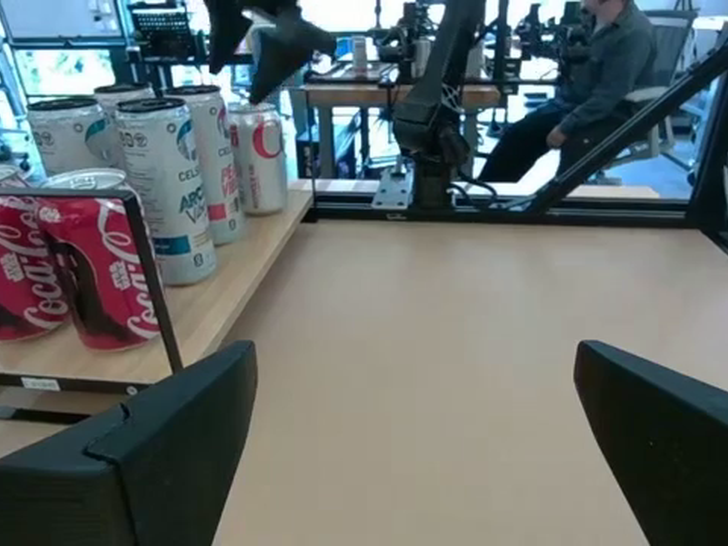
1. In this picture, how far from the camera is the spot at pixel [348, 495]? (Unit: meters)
0.308 m.
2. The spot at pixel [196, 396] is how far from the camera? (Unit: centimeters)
7.8 cm.
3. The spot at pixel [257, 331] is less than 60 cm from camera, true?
Yes.
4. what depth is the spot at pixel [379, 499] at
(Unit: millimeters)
304 mm.
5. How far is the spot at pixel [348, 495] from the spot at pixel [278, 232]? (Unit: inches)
13.0 in.
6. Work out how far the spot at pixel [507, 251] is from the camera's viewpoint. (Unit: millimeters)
613 mm.
